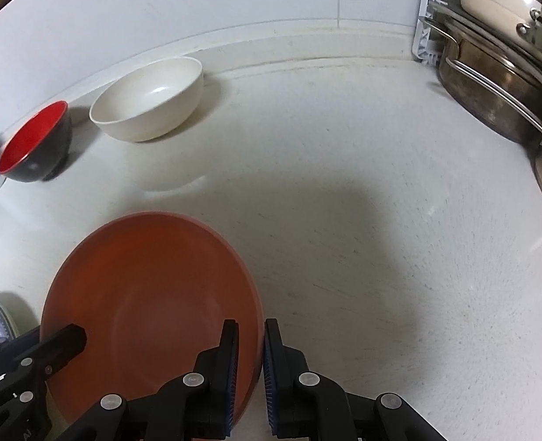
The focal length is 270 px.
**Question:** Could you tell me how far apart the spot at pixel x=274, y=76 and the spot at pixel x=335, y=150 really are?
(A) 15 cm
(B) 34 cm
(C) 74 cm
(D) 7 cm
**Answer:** A

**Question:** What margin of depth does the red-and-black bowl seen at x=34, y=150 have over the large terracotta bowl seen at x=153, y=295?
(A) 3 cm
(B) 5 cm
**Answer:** B

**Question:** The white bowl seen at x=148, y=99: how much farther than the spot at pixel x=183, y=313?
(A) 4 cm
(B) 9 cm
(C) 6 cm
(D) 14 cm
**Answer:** D

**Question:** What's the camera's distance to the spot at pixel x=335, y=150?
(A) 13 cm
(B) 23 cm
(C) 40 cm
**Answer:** B

